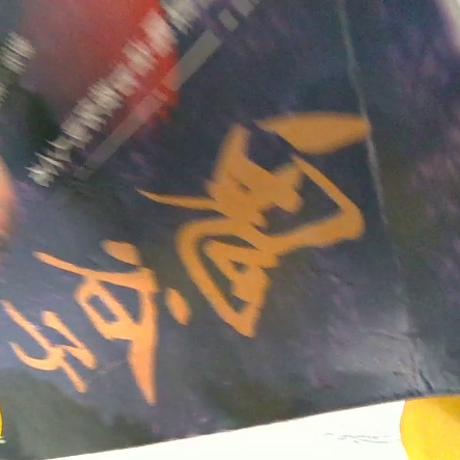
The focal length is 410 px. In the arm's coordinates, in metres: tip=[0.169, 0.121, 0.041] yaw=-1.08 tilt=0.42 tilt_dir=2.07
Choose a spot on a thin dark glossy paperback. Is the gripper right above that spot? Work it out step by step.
Thin dark glossy paperback: at (209, 237)
Where the gripper would land: (215, 385)
Error right in the picture ≈ -0.001 m
Error up in the picture ≈ 0.040 m
Picture right, in the arm's axes = (cos(yaw), sin(yaw)) = (cos(-1.08), sin(-1.08)) = (0.471, -0.882)
Picture up, in the arm's axes = (-sin(yaw), cos(yaw)) = (0.882, 0.471)
Move = error right × picture right + error up × picture up = -0.001 × (0.471, -0.882) + 0.040 × (0.882, 0.471) = (0.035, 0.020) m
Goal = tip + move = (0.169, 0.121) + (0.035, 0.020) = (0.204, 0.141) m
Length of the move = √(0.035² + 0.020²) = 0.040 m
Lined up (within 0.02 m)? 0.040 ≥ 0.02, so no
